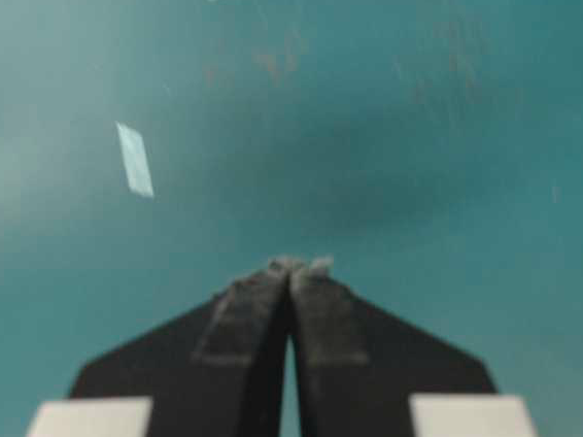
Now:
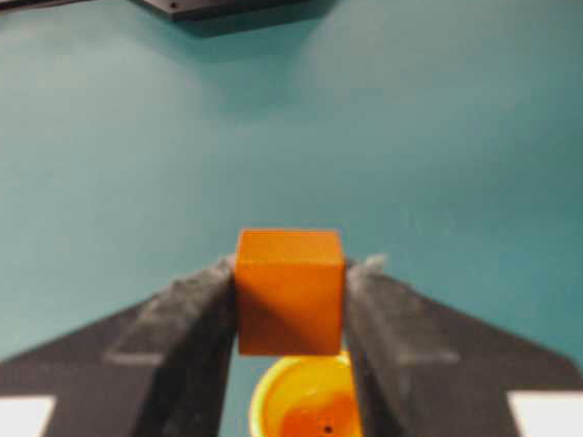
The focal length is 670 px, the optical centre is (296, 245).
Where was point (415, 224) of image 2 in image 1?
out of view
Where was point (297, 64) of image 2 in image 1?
out of view
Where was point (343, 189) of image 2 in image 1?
out of view
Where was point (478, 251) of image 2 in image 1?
out of view
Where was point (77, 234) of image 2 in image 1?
out of view
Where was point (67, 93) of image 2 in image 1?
out of view
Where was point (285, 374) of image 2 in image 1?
out of view
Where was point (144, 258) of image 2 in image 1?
out of view
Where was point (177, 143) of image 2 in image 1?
out of view
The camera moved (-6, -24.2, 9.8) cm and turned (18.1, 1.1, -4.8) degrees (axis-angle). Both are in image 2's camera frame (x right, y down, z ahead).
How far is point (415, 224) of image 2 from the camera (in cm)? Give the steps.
Same point in image 1: out of view, so can't triangulate
Estimated depth ≈ 36.8 cm
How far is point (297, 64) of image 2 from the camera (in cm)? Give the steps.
Same point in image 1: out of view, so can't triangulate
Estimated depth ≈ 41.9 cm
